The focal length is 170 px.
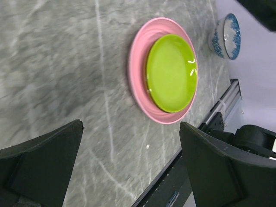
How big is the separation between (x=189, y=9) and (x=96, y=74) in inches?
12.18

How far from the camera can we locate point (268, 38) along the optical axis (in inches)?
19.68

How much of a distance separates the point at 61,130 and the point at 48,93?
0.12 m

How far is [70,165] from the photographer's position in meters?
0.12

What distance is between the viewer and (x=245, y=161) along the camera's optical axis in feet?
0.21

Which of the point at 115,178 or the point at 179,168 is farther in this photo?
the point at 179,168

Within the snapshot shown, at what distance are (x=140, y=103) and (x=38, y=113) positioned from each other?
0.14 meters

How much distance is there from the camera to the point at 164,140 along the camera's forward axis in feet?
1.20

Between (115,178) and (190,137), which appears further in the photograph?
(115,178)

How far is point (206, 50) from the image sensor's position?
18.53 inches

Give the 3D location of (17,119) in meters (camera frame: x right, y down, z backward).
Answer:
(-0.138, 0.017, -0.192)

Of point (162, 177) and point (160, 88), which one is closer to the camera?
point (160, 88)

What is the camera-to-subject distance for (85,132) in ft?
0.81

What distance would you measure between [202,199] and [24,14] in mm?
249

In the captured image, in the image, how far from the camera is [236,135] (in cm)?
41.3

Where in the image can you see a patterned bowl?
(225, 36)

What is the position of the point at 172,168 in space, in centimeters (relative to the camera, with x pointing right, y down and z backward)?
(7.8, 14.5, -38.3)

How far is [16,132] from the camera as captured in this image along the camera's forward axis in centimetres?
19.2
